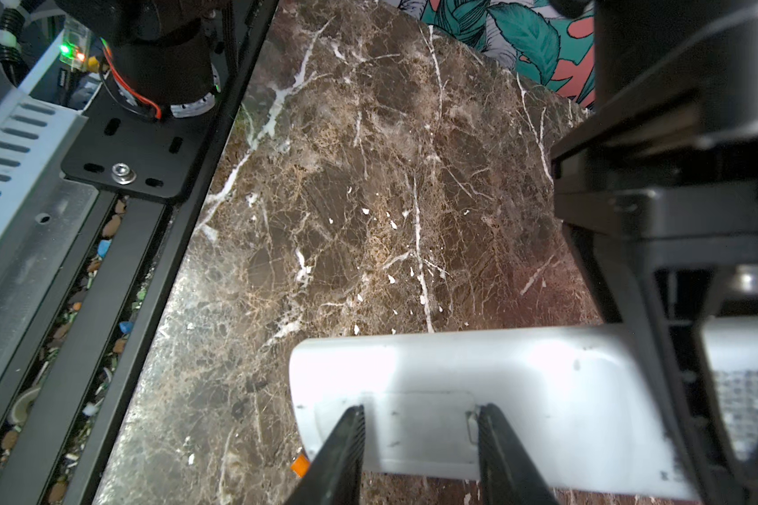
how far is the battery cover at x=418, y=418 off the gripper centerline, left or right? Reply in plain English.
I'd say 0.1 centimeters to the right.
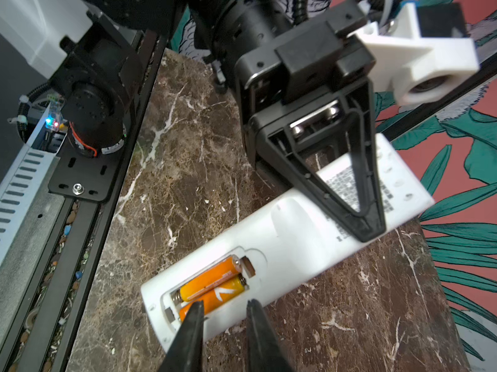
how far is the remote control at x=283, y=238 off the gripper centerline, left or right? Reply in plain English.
I'd say 3.7 centimeters to the right.
